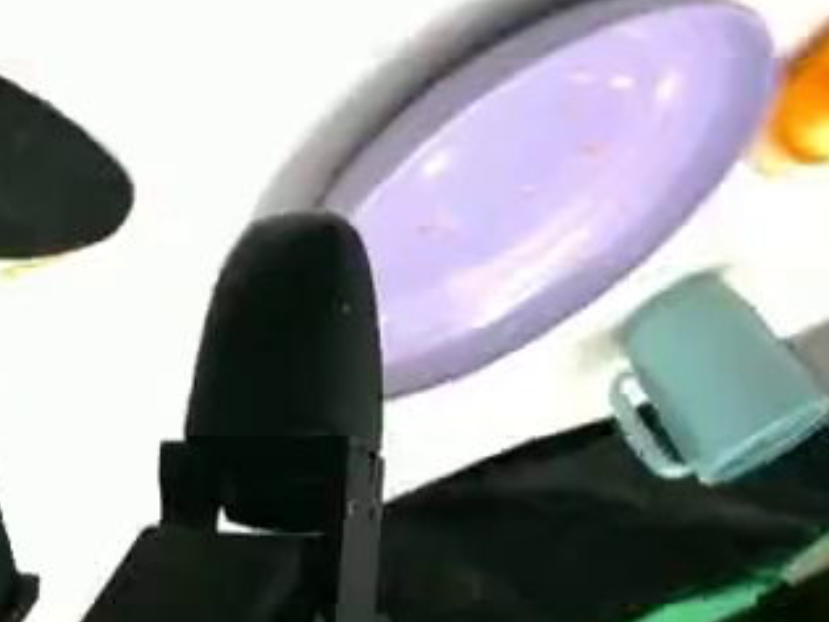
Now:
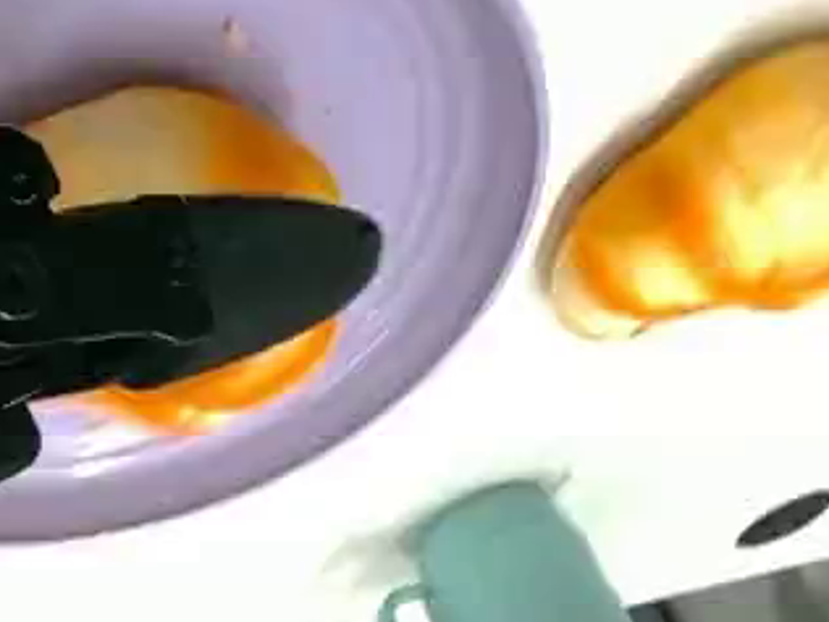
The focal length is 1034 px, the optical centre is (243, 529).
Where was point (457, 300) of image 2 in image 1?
[699, 182]
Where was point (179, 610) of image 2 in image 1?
[457, 415]
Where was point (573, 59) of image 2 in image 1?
[775, 12]
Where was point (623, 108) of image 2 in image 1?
[803, 28]
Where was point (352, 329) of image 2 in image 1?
[624, 211]
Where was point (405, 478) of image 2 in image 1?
[624, 290]
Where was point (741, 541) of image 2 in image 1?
out of view
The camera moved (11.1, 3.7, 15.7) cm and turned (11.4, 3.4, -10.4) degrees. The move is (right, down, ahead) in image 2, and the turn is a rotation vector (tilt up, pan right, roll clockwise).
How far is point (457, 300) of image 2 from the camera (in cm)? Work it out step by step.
In image 1: (699, 182)
Lens distortion: small
Without the rotation = (699, 182) rotated by (-11.4, -3.4, 10.4) degrees = (646, 480)
Parallax in x = 646 − 457 = 189 px
Pixels from centre = 646 − 243 = 403 px
Depth = (focal length × move right − pixels from centre × move ahead) ÷ parallax = (1034 × 11.1 − 403 × 15.7) ÷ 189 = (11477.4 − 6327.1) ÷ 189 = 5150.3 ÷ 189 = 27.3 cm
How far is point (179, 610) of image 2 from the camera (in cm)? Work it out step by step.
In image 1: (457, 415)
Lens distortion: small
Without the rotation = (457, 415) rotated by (-11.4, -3.4, 10.4) degrees = (392, 655)
Parallax in x = 392 − 179 = 213 px
Pixels from centre = 392 − 243 = 149 px
Depth = (focal length × move right − pixels from centre × move ahead) ÷ parallax = (1034 × 11.1 − 149 × 15.7) ÷ 213 = (11477.4 − 2339.3) ÷ 213 = 9138.1 ÷ 213 = 42.9 cm
